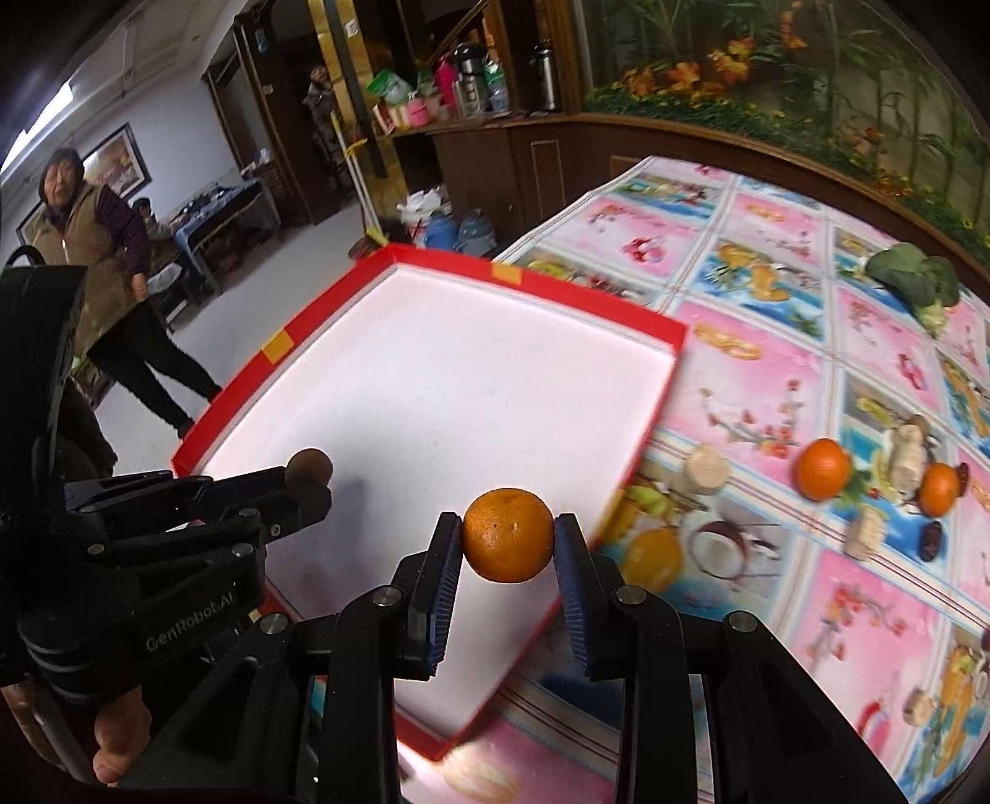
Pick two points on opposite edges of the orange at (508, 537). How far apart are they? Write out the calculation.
Real span ≈ 3.2 cm
Endpoints: (508, 487), (508, 584)
Span in the image = 584 - 487 = 97 px
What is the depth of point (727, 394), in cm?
21.1
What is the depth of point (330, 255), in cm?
226.8
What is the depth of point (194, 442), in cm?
21.4
